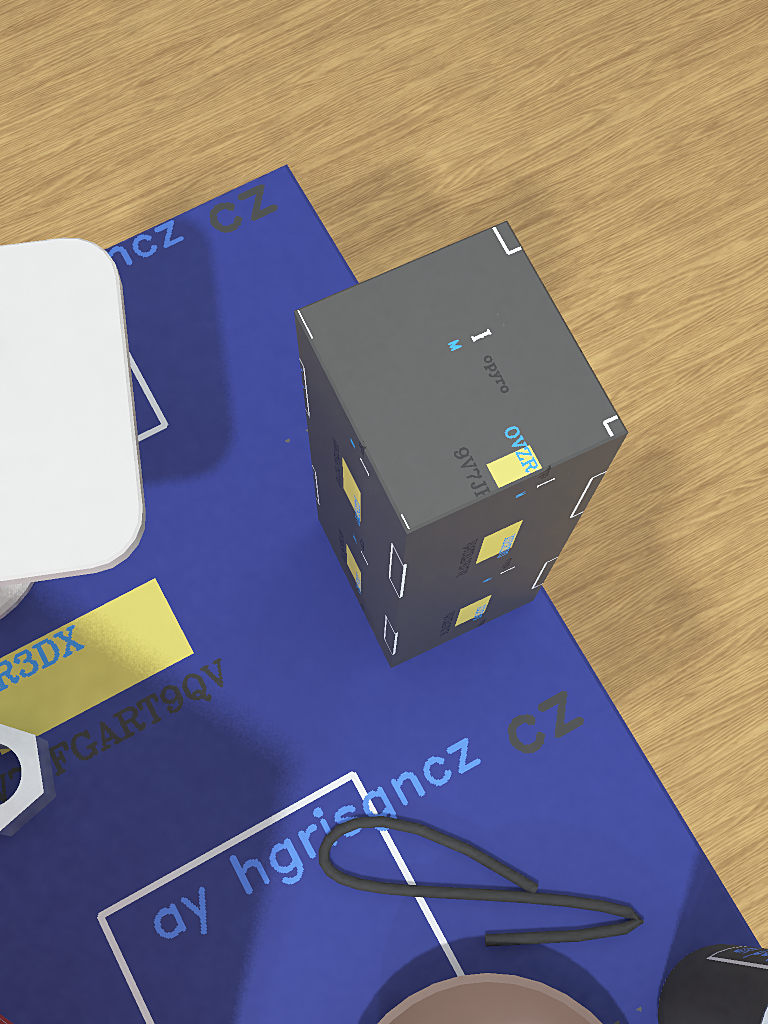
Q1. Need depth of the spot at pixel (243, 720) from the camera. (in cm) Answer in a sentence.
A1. I'd say 50.6 centimetres.

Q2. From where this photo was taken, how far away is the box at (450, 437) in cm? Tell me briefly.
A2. Looks like 33.3 centimetres.

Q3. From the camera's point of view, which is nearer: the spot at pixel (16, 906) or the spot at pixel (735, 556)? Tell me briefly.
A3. the spot at pixel (16, 906)

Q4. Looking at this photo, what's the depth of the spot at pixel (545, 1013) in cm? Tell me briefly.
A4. 46.0 centimetres or so.

